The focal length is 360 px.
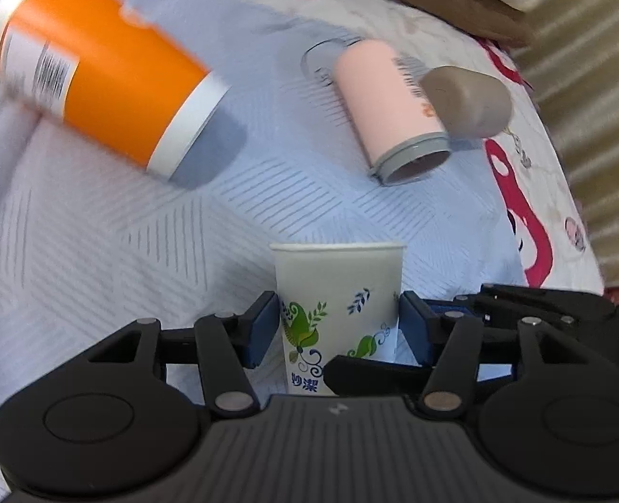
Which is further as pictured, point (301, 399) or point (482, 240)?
point (482, 240)

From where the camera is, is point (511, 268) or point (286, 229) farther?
point (511, 268)

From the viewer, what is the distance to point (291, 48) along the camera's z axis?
26.9 cm

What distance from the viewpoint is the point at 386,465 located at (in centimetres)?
4.8

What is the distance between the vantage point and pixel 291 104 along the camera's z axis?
0.820 feet

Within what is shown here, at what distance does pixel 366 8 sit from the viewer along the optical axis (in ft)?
1.295

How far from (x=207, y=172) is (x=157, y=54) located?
0.079m

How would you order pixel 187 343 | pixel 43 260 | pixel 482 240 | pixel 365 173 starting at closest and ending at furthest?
pixel 187 343 < pixel 43 260 < pixel 365 173 < pixel 482 240

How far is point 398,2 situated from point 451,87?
0.292 meters

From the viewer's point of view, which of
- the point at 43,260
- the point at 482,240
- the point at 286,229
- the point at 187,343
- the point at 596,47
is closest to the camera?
the point at 187,343

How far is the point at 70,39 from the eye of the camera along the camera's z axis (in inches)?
4.34

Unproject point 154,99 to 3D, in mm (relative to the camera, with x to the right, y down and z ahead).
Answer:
(-70, -66, 137)

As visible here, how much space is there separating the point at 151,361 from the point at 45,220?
127 millimetres

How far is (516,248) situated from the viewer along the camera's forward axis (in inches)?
13.82

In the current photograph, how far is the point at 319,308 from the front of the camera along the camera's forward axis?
0.142m

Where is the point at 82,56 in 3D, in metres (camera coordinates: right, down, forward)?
(-0.104, -0.082, 0.116)

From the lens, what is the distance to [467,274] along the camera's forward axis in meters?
0.292

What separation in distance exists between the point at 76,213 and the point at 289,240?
12.6 centimetres

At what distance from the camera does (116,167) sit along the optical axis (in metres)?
0.173

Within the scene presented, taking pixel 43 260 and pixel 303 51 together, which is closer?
pixel 43 260

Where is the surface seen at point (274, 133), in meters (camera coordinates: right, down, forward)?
(-0.025, -0.080, 0.234)

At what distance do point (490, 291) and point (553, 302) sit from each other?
4.1cm
